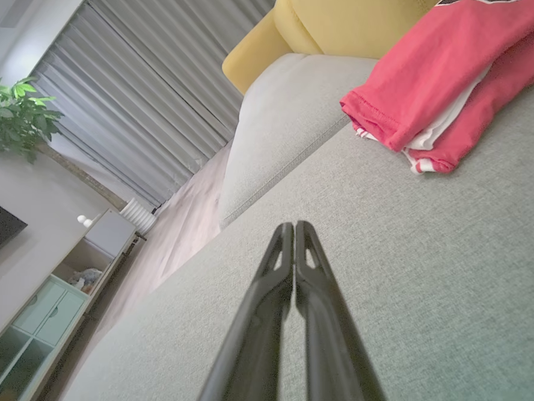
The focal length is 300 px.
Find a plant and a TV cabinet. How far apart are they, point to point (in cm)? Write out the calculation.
Plant: pixel (11, 118), depth ≈ 258.1 cm
TV cabinet: pixel (56, 304), depth ≈ 197.3 cm
Gap across the image ≈ 173.2 cm
Depth gap = 258.1 - 197.3 = 60.8 cm
Straight-line distance = √(gap across the image² + depth gap²) = √(173.2² + 60.8²) = 183.6 cm
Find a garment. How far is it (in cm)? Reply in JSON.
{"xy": [466, 70], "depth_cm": 21.9}
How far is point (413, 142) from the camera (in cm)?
23.9
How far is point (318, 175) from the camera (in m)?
0.362
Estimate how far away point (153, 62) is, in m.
3.289
